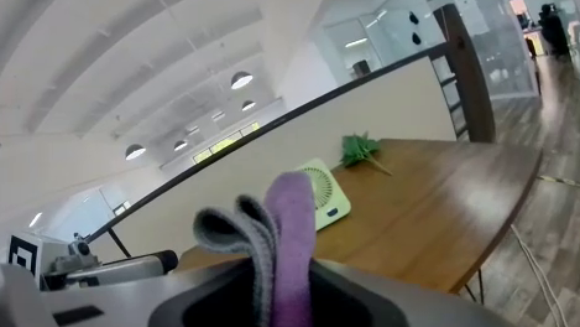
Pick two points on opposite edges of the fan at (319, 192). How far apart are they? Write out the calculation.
True size ≈ 15.9 cm
Endpoints: (304, 163), (335, 220)
Size in the image = √((335 − 304)² + (220 − 163)²) = 65 px
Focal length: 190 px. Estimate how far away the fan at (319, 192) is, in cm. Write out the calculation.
Depth = focal length × true size / size in the image = 190 × 15.9 / 65 = 46.5 cm
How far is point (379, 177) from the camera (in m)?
0.50
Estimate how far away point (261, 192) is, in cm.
71.7
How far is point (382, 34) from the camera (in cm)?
327.9
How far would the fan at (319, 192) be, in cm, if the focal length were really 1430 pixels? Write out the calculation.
Depth = focal length × true size / size in the image = 1430 × 15.9 / 65 = 349.8 cm
